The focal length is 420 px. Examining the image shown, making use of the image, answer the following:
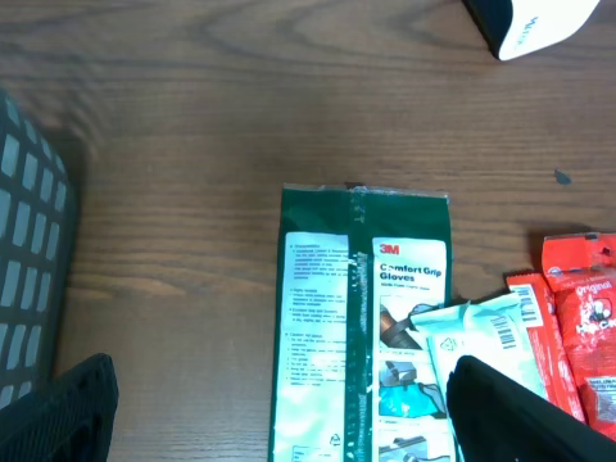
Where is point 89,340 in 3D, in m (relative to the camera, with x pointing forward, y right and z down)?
(0.318, -0.174, 0.087)

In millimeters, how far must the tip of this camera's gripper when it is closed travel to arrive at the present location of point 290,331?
229

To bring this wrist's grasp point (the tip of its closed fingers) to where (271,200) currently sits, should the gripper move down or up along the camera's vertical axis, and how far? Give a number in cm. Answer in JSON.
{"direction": "up", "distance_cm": 6.0}

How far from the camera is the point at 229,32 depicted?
401 mm

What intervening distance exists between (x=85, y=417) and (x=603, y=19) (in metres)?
0.533

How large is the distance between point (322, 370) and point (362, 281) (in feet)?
0.241

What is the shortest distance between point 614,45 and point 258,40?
339 mm

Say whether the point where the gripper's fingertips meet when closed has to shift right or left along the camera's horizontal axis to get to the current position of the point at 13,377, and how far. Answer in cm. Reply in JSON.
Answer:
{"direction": "left", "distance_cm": 17.3}

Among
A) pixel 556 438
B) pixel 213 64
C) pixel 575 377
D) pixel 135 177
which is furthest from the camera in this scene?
pixel 213 64

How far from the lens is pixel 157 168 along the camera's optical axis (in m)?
0.360

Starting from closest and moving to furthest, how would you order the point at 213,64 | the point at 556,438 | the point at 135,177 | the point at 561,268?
the point at 556,438
the point at 561,268
the point at 135,177
the point at 213,64

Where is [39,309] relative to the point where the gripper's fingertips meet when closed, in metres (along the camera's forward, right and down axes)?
(0.176, -0.176, 0.020)

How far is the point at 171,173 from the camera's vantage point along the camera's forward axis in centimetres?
35.9

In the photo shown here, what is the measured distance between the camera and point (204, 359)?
12.55 inches

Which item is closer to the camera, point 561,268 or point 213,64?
point 561,268

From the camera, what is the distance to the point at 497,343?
0.308 meters

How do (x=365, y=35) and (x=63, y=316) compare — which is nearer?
(x=63, y=316)

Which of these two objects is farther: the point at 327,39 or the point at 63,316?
the point at 327,39

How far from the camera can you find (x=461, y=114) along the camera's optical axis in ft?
1.268

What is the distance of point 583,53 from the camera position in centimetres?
41.0

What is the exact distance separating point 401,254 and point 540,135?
0.176 meters

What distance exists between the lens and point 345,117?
1.249 ft

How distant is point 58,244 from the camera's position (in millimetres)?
295

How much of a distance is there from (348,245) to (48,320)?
9.12 inches

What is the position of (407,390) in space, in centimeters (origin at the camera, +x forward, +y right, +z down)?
(30.7, 7.1, 11.6)

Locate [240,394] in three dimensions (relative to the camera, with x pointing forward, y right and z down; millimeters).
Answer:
(313, -52, 124)

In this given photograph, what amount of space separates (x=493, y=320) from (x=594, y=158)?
18.5 cm
